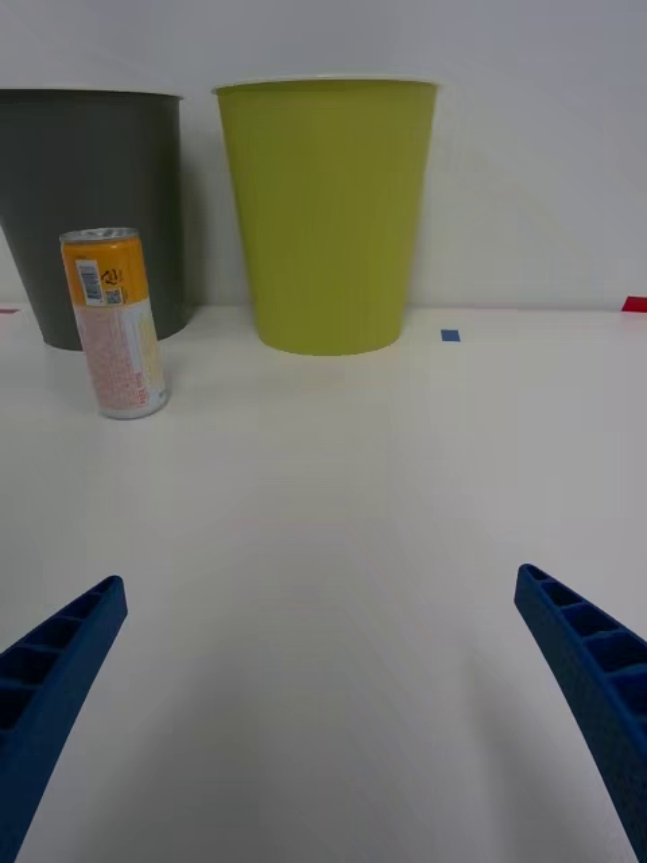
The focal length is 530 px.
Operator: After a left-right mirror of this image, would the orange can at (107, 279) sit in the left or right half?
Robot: Right.
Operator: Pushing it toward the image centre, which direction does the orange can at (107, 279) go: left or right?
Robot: Right.
